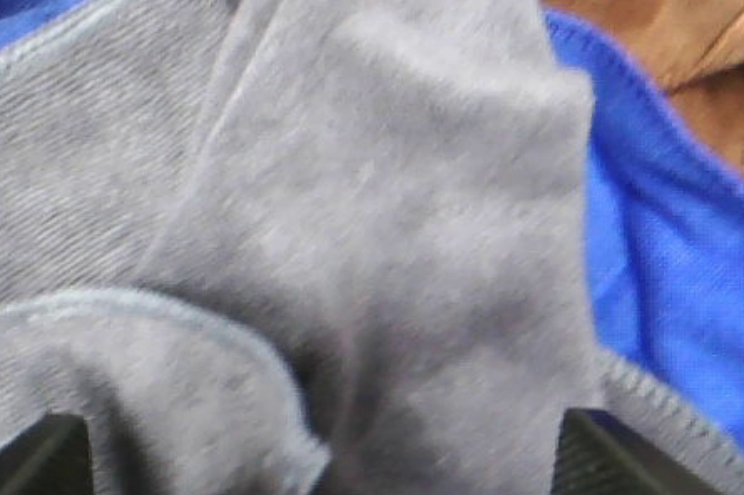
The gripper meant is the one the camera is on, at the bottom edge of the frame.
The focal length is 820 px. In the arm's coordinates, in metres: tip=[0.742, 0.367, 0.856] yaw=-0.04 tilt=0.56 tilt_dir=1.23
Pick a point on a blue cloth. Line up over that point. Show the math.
Blue cloth: pixel (723, 281)
Spot straight below the gripper: (273, 450)
Error right in the picture ≈ 0.113 m
Error up in the picture ≈ 0.041 m
Picture right, in the arm's axes = (cos(yaw), sin(yaw)) = (cos(-0.04), sin(-0.04)) = (0.999, -0.040)
Picture up, in the arm's axes = (-sin(yaw), cos(yaw)) = (0.040, 0.999)
Move = error right * picture right + error up * picture up = 0.113 * (0.999, -0.040) + 0.041 * (0.040, 0.999) = (0.115, 0.036) m
Goal = tip + move = (0.742, 0.367) + (0.115, 0.036) = (0.857, 0.403) m
Distance to move = sqrt(0.115^2 + 0.036^2) = 0.121 m
Lined up to begin with (within 0.02 m)? 0.121 >= 0.02, so no
